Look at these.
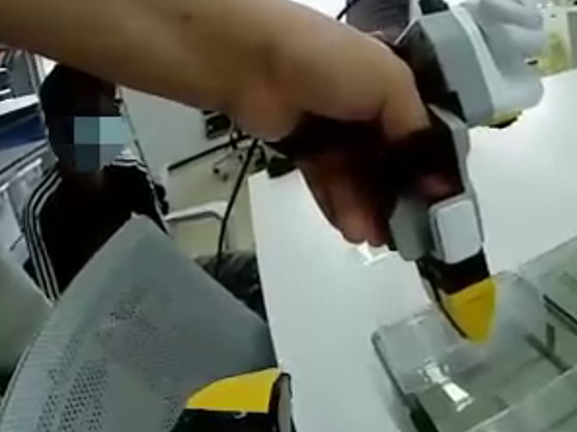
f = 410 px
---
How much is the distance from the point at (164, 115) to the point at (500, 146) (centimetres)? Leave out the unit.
414.9
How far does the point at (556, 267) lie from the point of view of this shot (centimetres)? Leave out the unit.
26.1
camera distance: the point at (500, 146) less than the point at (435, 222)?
no
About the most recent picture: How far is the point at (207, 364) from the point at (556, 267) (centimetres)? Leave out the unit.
29.5
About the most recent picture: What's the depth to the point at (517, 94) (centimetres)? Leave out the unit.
17.7
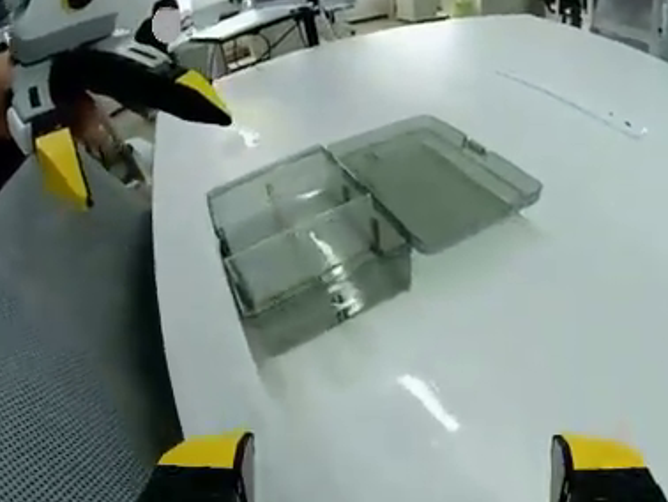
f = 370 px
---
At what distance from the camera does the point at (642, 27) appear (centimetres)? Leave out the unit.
120.7
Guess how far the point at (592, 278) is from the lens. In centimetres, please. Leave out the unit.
22.8
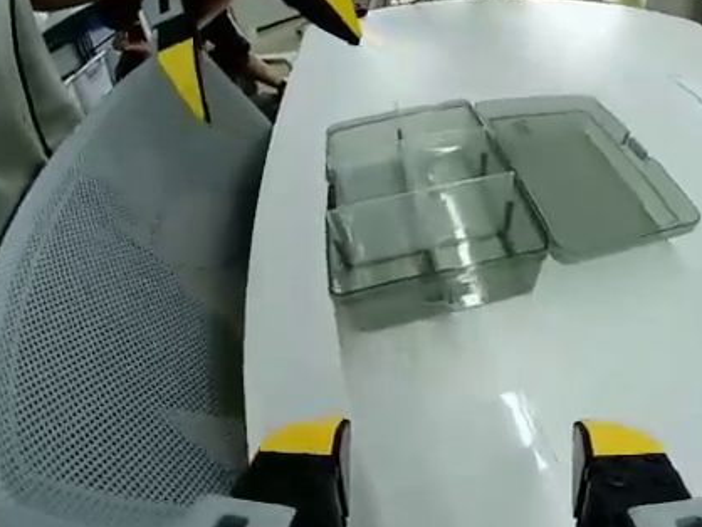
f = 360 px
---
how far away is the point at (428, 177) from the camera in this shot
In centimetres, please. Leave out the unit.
25.1
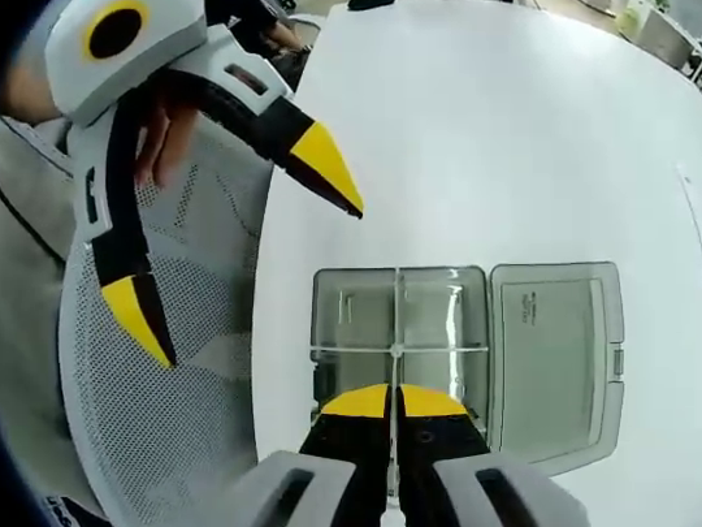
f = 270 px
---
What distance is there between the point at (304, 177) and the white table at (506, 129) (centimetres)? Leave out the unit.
24.4
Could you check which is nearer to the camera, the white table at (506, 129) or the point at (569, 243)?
point at (569, 243)
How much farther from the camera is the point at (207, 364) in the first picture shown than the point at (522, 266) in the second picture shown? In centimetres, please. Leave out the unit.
7.9
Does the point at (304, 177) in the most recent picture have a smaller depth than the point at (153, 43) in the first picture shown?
yes
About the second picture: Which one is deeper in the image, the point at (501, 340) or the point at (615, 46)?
point at (615, 46)
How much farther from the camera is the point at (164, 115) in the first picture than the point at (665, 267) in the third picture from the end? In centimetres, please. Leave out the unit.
402.0
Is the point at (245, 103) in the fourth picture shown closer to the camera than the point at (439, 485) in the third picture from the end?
yes
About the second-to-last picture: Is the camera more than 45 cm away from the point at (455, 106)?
no
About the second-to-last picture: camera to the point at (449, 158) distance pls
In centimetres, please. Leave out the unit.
23.8
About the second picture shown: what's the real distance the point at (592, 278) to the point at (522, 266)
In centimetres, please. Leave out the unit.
5.8
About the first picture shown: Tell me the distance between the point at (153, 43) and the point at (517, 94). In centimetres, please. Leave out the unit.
18.1
